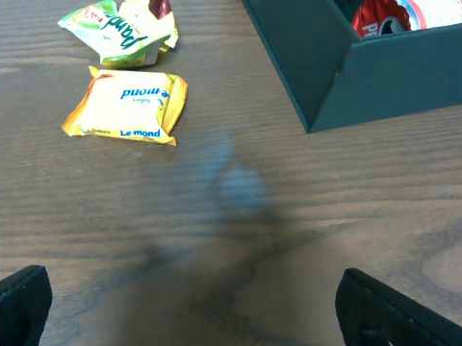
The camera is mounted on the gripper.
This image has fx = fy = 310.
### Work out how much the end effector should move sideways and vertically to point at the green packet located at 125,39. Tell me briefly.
About 4.9 cm to the left and 5.9 cm up.

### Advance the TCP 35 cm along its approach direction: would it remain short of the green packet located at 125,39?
No

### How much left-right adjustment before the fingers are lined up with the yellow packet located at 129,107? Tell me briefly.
Approximately 4.2 cm to the left.

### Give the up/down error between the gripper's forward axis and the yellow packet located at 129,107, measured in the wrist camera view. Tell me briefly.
Go 1.8 cm up.

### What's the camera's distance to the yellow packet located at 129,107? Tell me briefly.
Approximately 21.7 cm.

